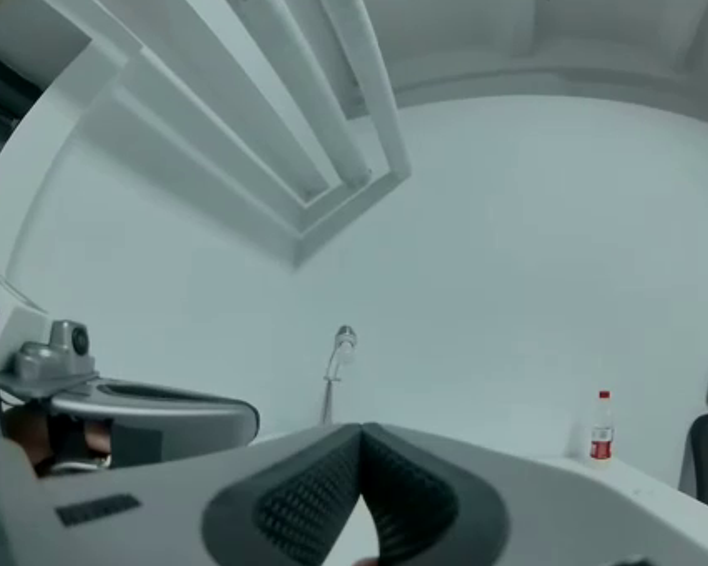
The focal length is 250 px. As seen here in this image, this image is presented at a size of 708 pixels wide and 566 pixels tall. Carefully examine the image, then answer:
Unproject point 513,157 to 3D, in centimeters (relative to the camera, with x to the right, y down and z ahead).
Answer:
(68.0, -54.7, 91.7)

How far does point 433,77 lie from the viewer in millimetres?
1409

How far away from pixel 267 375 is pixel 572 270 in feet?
3.87

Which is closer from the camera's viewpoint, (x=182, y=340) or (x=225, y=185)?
(x=182, y=340)

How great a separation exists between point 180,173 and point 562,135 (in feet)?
4.99

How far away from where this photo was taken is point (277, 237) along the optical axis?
105.2 cm

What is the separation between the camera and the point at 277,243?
1.05m

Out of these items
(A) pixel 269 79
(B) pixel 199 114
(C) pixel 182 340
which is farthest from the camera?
(A) pixel 269 79

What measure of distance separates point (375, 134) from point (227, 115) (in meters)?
0.75

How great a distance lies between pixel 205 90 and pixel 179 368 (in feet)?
3.01

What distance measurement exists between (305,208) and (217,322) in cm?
72.1

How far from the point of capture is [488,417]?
68.2 centimetres

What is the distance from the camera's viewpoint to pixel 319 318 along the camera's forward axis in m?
1.01

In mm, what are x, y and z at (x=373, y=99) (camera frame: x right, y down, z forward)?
(66, -618, 744)

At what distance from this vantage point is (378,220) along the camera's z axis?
3.454ft

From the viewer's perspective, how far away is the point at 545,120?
914 millimetres

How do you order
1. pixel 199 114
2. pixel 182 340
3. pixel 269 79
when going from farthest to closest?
1. pixel 269 79
2. pixel 199 114
3. pixel 182 340

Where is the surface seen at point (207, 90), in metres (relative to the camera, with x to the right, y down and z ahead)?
(-0.513, -0.684, 0.699)

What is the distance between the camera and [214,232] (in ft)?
2.51

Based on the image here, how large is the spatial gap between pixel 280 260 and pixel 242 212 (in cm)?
26.2

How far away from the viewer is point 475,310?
0.80 m

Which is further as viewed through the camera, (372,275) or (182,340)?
(372,275)
